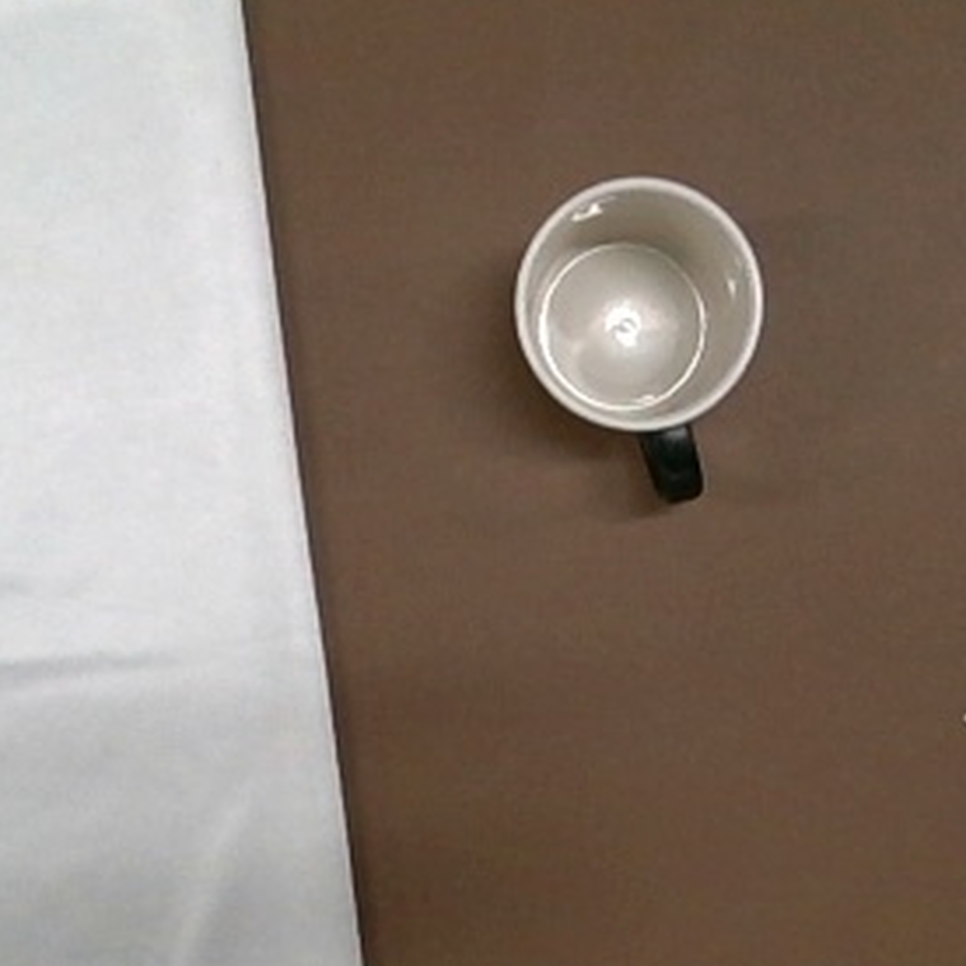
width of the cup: 10.2 centimetres
